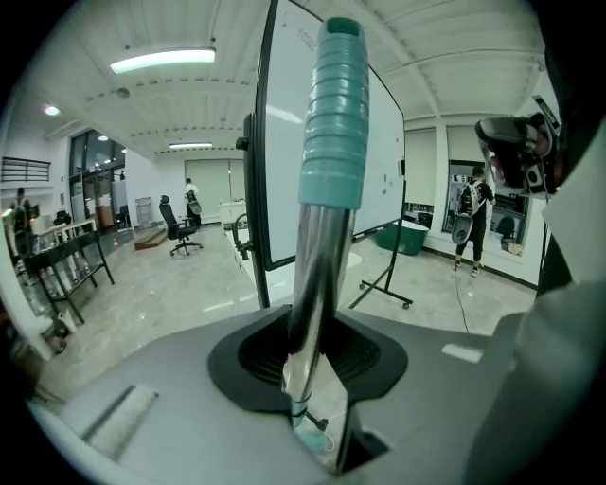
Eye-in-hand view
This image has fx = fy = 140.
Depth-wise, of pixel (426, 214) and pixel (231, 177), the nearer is pixel (426, 214).
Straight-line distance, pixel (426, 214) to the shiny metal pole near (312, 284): 3.50 m.
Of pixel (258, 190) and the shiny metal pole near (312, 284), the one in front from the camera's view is the shiny metal pole near (312, 284).
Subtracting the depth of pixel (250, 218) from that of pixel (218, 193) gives 4.61 m.
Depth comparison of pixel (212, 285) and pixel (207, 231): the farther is pixel (207, 231).
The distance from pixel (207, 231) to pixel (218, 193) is 1.84 m.
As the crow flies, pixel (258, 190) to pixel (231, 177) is 6.03 m.
